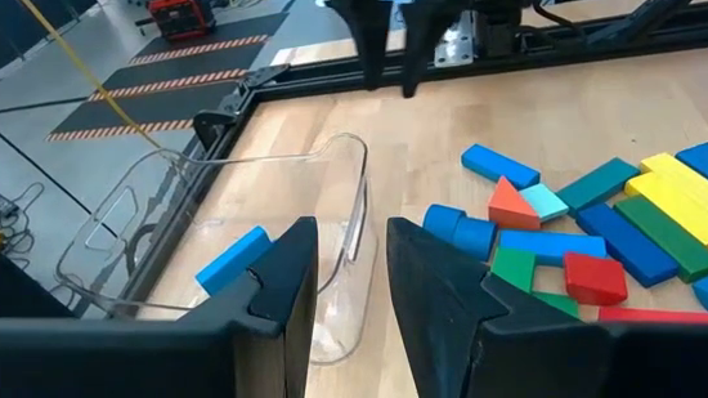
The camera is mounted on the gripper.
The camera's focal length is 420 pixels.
What is the depth value of the short blue block at (254, 244)? Use centimeters.
Answer: Close to 38.9cm.
Should the hand be moved left or right to match up with the short blue block at (254, 244)?
Answer: The answer is left.
The long green block at (698, 262) - right of the hand or not? True or false?
Answer: True.
Sideways, where's the yellow block at (677, 205) compared to the fingertips? Use centimeters.
Answer: Roughly 27.2cm to the right.
Robot self-check: advance 7cm in gripper direction; still short of the long green block at (698, 262)? True or false?
Answer: True.
